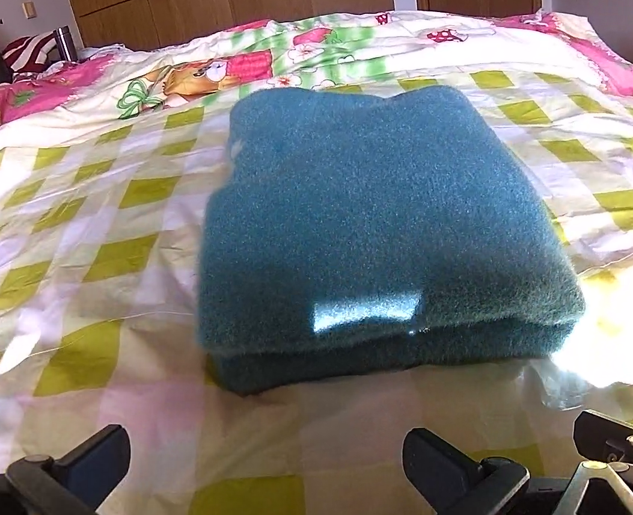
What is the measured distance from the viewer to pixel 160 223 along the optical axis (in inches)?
13.94

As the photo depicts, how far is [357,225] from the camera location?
0.740 ft

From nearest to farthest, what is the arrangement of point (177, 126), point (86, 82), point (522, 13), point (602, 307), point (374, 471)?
point (374, 471)
point (602, 307)
point (177, 126)
point (86, 82)
point (522, 13)

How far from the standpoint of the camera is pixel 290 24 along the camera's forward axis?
3.294ft

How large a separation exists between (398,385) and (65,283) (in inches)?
10.03

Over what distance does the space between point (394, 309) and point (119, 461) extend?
0.128 meters

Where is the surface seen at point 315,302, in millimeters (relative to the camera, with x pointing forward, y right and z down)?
(194, 0, 20)

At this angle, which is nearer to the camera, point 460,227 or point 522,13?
point 460,227

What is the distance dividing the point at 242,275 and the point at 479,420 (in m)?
0.127

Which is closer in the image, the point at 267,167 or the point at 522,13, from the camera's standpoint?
the point at 267,167

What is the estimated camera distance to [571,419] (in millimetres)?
181

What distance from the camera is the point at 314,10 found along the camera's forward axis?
203.2cm

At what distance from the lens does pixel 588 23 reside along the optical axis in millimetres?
1045

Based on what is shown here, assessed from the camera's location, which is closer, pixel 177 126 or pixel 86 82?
pixel 177 126

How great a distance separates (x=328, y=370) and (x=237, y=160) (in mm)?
141

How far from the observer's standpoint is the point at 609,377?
0.197m

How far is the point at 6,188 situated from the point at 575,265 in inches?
26.44

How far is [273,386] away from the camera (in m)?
0.212

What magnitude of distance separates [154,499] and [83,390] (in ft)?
0.253

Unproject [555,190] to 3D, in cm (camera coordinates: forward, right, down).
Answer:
(35.8, 21.3, -6.6)

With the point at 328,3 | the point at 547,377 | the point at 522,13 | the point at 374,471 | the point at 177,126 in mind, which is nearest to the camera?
the point at 374,471

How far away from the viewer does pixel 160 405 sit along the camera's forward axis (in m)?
0.203

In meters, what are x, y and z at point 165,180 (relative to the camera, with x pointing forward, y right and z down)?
(0.423, -0.147, -0.080)
